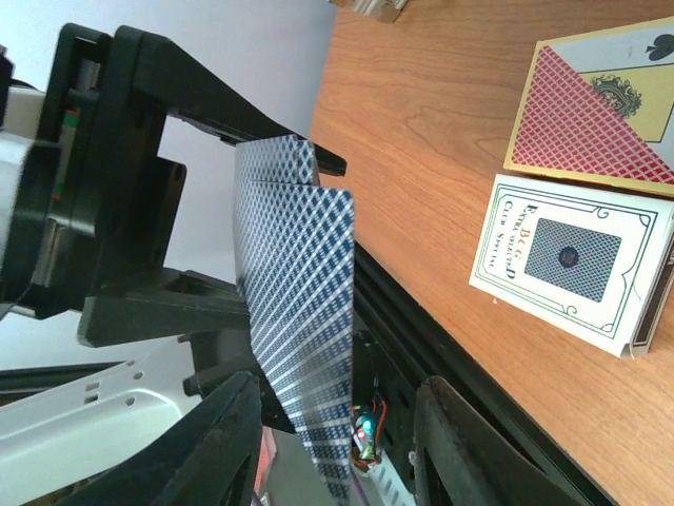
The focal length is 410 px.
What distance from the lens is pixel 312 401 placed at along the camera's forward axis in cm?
9.6

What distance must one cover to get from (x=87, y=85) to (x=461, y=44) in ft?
0.780

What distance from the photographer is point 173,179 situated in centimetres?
18.8

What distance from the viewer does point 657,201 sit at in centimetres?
15.7

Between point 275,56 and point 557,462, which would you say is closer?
point 557,462

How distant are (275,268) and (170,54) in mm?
81

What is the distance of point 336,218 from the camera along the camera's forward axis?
79 millimetres

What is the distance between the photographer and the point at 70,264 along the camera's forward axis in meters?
0.146

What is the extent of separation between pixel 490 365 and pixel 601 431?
68mm

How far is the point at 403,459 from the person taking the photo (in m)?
0.311

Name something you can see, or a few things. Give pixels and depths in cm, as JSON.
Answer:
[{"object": "white card box", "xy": [575, 258], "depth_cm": 18.4}, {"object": "red-backed ace card", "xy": [601, 104], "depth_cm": 17.5}]

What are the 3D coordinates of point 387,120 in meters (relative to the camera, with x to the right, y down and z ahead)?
(0.043, -0.114, 0.358)

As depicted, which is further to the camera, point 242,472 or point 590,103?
point 590,103

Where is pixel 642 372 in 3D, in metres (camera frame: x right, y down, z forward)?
(0.131, 0.052, 0.175)

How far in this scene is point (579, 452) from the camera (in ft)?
0.646

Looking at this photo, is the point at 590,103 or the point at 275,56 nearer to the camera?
the point at 590,103

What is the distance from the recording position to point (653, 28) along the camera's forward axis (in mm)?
159

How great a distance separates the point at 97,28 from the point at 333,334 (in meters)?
0.478
